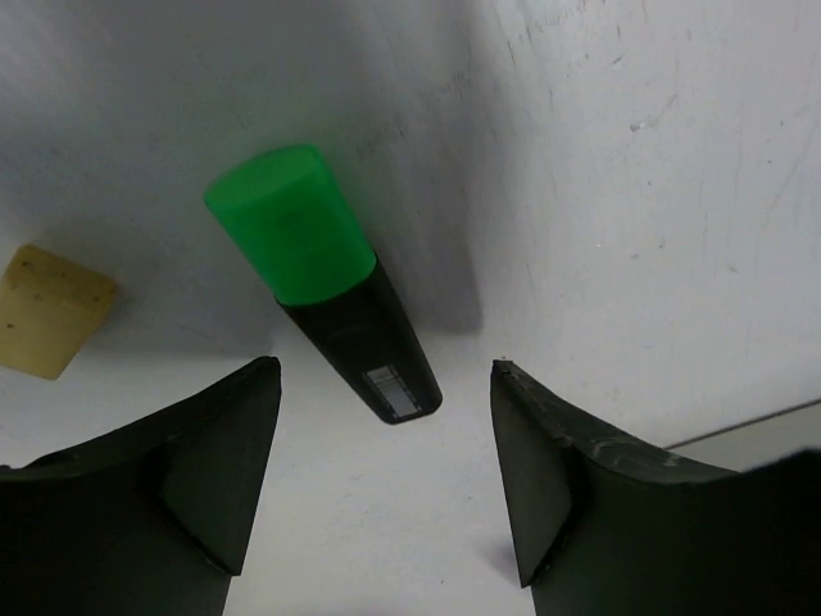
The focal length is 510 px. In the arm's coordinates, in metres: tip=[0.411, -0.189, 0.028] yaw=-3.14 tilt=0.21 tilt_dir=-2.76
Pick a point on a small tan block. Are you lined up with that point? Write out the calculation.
Small tan block: at (55, 300)
Spot straight below the gripper: (382, 369)
Offset right in the picture: about -0.074 m
Offset up in the picture: about 0.038 m
Picture right, in the arm's axes = (cos(yaw), sin(yaw)) = (cos(-3.14), sin(-3.14)) = (-1.000, -0.002)
Picture up, in the arm's axes = (-sin(yaw), cos(yaw)) = (0.002, -1.000)
Move = offset right * picture right + offset up * picture up = -0.074 * (-1.000, -0.002) + 0.038 * (0.002, -1.000) = (0.074, -0.038) m
Goal = tip + move = (0.411, -0.189) + (0.074, -0.038) = (0.485, -0.227) m
Distance to move = sqrt(0.074^2 + (-0.038)^2) = 0.083 m
Lined up (within 0.02 m)? 0.083 >= 0.02, so no
